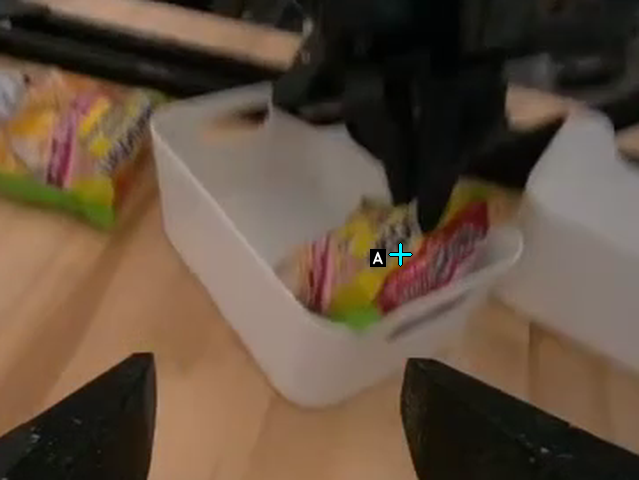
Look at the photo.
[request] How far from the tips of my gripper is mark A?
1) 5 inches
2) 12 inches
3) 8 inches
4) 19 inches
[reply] 3
